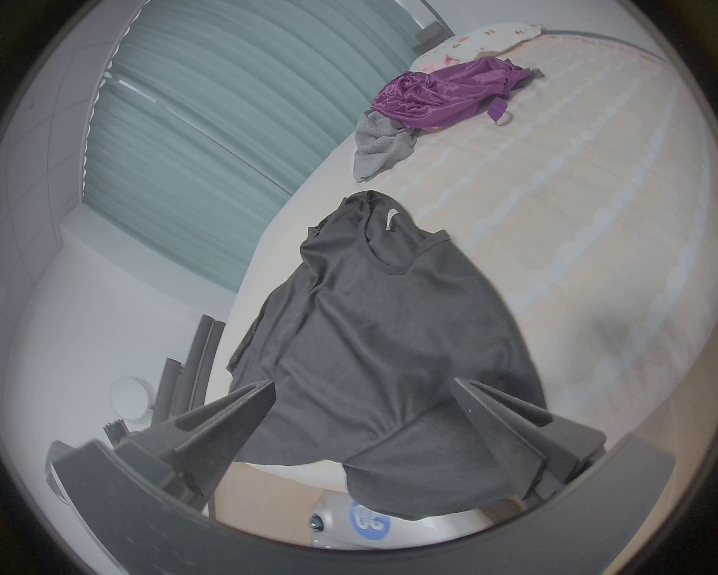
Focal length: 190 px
Prompt: What's the z-distance of point (234, 359) from the camera? Use cm.
Response: 44.3 centimetres from the camera.

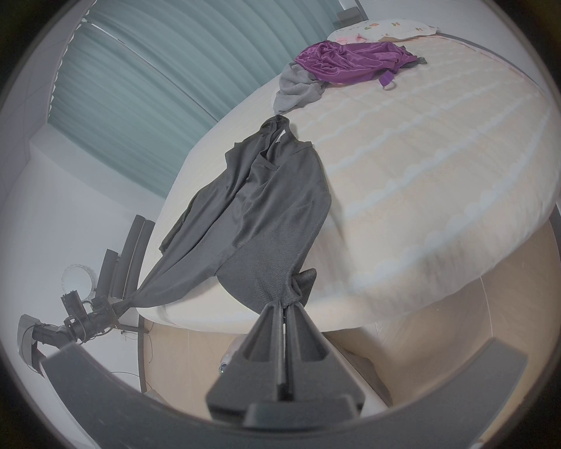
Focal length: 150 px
Prompt: What's the z-distance of point (357, 160) from the camera? Use cm.
Response: 18.9 centimetres from the camera.

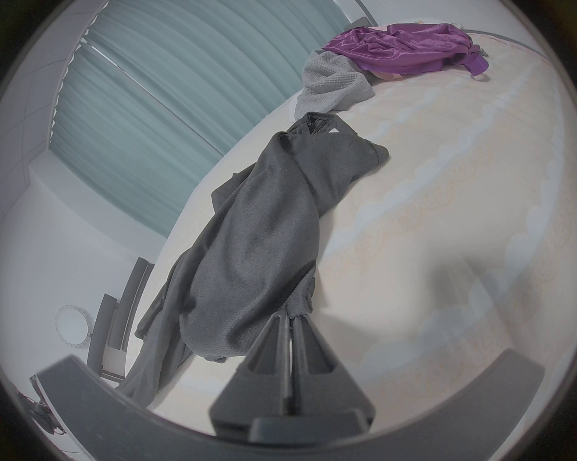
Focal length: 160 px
Prompt: What's the z-distance of point (174, 204) from the camera? Use cm.
Response: 171.6 centimetres from the camera.

